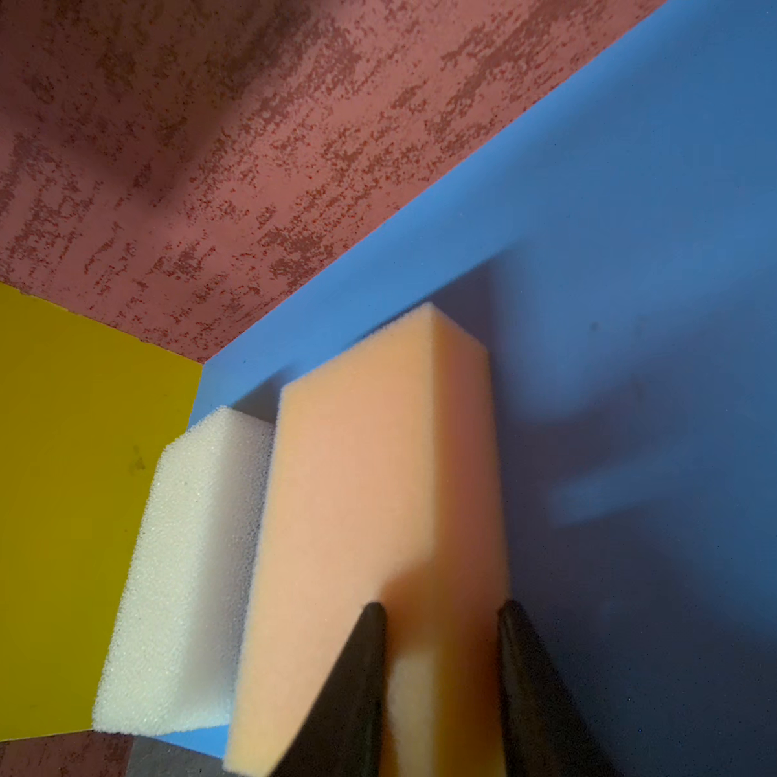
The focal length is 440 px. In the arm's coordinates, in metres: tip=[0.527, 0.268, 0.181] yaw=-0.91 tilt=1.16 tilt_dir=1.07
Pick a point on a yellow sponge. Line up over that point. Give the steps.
Yellow sponge: pixel (381, 519)
Where the gripper would land: (431, 627)
Error right in the image ≈ -0.005 m
Error up in the image ≈ 0.020 m
Image right, in the arm's axes = (cos(yaw), sin(yaw)) = (cos(-0.91), sin(-0.91)) = (0.614, -0.790)
Image up, in the arm's axes = (-sin(yaw), cos(yaw)) = (0.790, 0.614)
Move = error right * image right + error up * image up = -0.005 * (0.614, -0.790) + 0.020 * (0.790, 0.614) = (0.013, 0.016) m
New position = tip + move = (0.527, 0.268) + (0.013, 0.016) = (0.540, 0.284) m
Distance to move = sqrt(0.013^2 + 0.016^2) = 0.021 m
Lined up before the move (within 0.02 m)? 0.021 >= 0.02, so no
